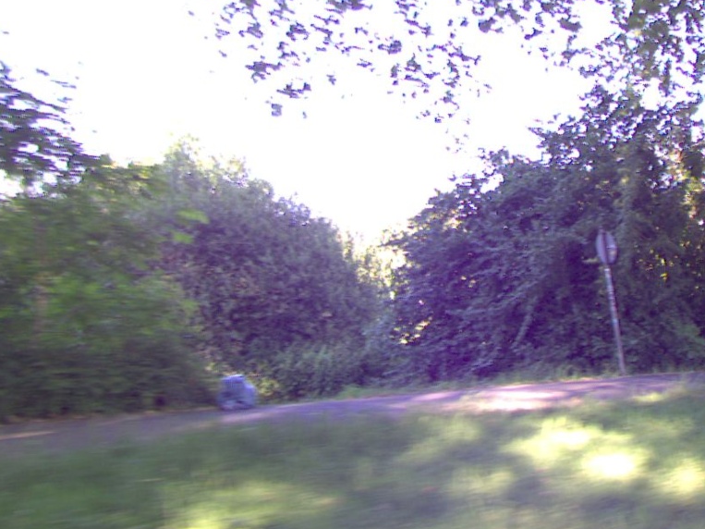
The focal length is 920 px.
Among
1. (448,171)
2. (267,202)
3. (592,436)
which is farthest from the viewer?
(267,202)

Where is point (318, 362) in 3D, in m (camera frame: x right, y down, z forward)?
(-0.79, 2.33, 22.46)

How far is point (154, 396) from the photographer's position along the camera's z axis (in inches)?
449

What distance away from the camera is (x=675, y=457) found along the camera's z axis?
7.08 meters

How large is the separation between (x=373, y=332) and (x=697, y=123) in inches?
395

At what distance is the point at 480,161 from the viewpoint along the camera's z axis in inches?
1006

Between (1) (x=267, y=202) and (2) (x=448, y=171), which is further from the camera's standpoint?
(1) (x=267, y=202)

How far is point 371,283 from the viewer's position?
29.5 meters

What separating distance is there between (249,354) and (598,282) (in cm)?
867

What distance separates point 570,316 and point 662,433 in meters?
11.5

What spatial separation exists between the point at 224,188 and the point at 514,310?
8.85m

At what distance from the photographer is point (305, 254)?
24543 mm

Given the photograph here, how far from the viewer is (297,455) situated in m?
6.97

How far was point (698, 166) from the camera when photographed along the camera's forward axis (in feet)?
72.5

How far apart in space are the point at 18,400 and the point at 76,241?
200 centimetres

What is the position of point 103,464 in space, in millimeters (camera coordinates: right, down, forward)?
(-1729, 1354, 6542)

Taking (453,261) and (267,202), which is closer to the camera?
(453,261)

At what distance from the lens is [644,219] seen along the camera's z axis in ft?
64.4

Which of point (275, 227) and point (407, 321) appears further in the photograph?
point (275, 227)

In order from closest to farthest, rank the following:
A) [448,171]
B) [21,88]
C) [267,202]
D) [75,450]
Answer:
[75,450]
[21,88]
[448,171]
[267,202]

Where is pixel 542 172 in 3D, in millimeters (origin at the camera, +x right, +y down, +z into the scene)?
(5044, -2320, 23911)

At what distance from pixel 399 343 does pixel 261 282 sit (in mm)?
4544

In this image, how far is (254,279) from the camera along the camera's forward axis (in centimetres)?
2444
